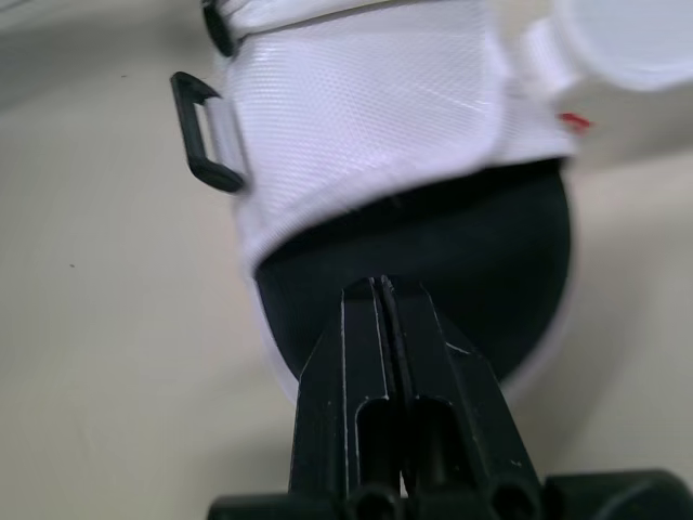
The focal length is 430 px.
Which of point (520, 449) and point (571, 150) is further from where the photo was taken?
point (571, 150)

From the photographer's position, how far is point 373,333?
0.232 ft

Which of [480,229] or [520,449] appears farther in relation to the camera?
[480,229]

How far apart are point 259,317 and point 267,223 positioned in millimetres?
23

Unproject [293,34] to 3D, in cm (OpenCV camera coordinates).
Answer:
(-1.4, -6.1, 11.2)

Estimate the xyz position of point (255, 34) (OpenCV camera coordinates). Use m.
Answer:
(-0.025, -0.062, 0.115)

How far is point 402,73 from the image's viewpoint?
10.3 cm

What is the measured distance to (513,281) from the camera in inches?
3.73

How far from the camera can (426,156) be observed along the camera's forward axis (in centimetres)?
9.3

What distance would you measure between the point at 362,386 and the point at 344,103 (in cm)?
6.9

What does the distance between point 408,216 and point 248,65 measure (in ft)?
0.196

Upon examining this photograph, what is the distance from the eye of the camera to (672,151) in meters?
0.132

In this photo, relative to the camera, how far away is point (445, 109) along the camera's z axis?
9.9 cm

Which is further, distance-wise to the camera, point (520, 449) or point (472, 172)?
point (472, 172)

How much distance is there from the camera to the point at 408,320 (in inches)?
2.85

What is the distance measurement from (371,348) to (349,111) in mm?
59

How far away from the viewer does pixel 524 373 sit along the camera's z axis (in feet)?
0.306

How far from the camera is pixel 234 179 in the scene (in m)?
0.099

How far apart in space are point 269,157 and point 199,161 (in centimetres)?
1.6

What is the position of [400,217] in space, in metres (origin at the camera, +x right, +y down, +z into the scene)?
(0.012, -0.010, 0.098)

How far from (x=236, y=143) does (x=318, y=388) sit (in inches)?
2.66
